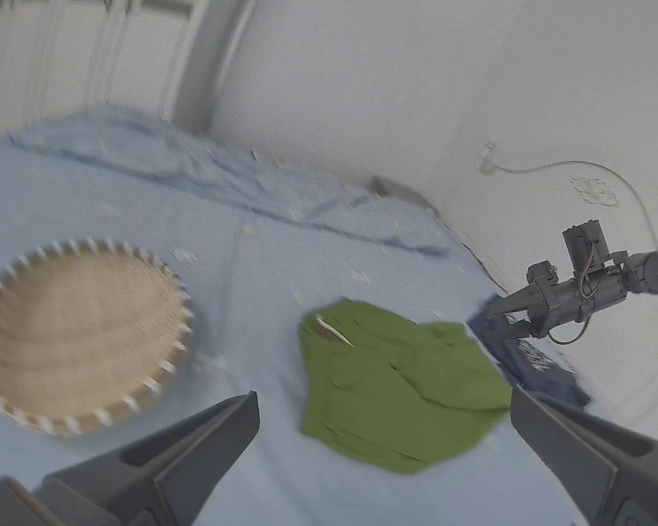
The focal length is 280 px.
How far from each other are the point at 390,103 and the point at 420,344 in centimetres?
166.1

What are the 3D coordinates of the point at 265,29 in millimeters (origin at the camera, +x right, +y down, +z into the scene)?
(-419, -1313, 1295)

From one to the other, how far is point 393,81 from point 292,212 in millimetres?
1336

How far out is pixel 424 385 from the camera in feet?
1.401

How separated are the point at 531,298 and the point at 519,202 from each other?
104.5 cm

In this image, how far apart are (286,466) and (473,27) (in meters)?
2.303

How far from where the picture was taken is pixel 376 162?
6.006ft

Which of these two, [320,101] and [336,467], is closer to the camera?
[336,467]

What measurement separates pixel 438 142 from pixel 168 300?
1979 mm

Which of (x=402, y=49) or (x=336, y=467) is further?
(x=402, y=49)

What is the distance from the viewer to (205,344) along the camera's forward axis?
0.382 metres

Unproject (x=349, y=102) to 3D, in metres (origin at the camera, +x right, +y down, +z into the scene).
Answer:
(0.098, -1.008, 1.589)

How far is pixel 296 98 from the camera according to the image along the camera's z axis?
1.549 m

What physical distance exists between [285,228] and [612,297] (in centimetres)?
72.6

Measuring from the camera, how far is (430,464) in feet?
1.035

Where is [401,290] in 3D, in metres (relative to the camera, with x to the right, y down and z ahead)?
(0.192, 0.073, 0.717)

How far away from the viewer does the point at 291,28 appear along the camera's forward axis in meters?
1.310

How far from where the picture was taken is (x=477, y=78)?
5.014ft

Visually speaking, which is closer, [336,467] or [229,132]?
[336,467]

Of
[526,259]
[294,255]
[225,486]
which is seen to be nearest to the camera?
[225,486]

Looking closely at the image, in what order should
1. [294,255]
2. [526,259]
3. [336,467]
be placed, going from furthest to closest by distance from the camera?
[526,259]
[294,255]
[336,467]

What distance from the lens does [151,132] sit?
80.5 cm

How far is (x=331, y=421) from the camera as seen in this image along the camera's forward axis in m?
0.329
